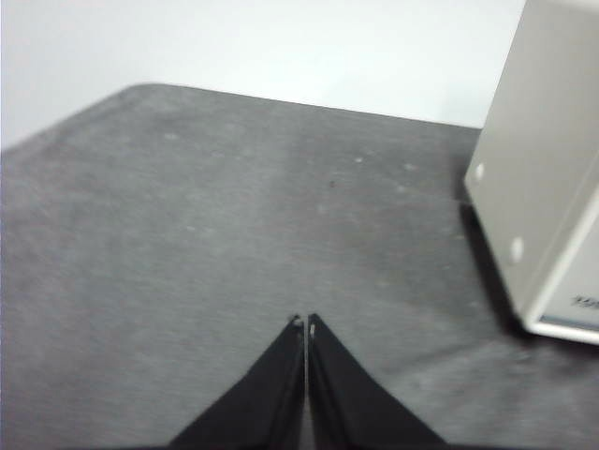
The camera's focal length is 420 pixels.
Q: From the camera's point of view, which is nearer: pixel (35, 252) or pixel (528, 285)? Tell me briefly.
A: The nearer one is pixel (528, 285).
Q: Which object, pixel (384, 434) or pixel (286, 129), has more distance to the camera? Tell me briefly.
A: pixel (286, 129)
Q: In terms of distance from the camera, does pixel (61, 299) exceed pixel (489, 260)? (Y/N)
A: N
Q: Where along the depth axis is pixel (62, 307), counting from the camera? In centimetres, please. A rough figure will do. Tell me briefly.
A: I'd estimate 28 centimetres.
